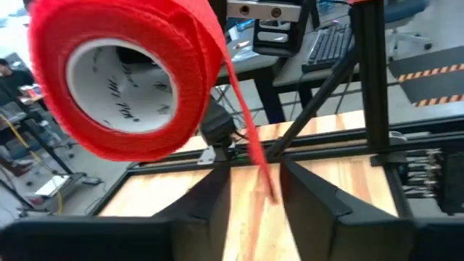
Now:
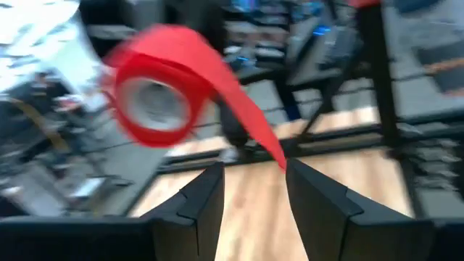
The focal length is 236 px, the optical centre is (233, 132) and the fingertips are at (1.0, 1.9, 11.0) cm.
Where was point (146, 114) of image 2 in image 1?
[115, 109]
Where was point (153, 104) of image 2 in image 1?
[118, 91]
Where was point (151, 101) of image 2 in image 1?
[114, 85]
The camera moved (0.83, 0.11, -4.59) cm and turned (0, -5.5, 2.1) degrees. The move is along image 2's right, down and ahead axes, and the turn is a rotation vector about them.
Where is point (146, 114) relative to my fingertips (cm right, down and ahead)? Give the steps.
Match in image 1: (115, 109)
Lens distortion: small
With the camera's turn undone = (115, 109) rotated by (0, 5.5, -2.1) degrees = (141, 114)
Parallax in x = 141 − 146 = -5 px, too small to triangulate
Depth by eye ≈ 12.0 cm
Right of the camera = (x − centre x) × depth / focal length = (146 − 233) × 12.0 / 236 = -4.4 cm
Down from the camera = (y − centre y) × depth / focal length = (114 − 132) × 12.0 / 236 = -0.9 cm
Offset = (right, down, depth) − fingertips = (-4.4, -0.9, 12.0) − (1.0, 1.9, 11.0) = (-5.4, -2.8, 1.0) cm
Between the fingers? no
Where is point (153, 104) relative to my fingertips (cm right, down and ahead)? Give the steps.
Match in image 1: (118, 91)
Lens distortion: small
With the camera's turn undone = (118, 91) rotated by (0, 5.5, -2.1) degrees = (144, 96)
Parallax in x = 144 − 153 = -9 px, too small to triangulate
Depth by eye ≈ 12.1 cm
Right of the camera = (x − centre x) × depth / focal length = (153 − 233) × 12.1 / 236 = -4.1 cm
Down from the camera = (y − centre y) × depth / focal length = (104 − 132) × 12.1 / 236 = -1.4 cm
Offset = (right, down, depth) − fingertips = (-4.1, -1.4, 12.1) − (1.0, 1.9, 11.0) = (-5.1, -3.3, 1.1) cm
Between the fingers? no
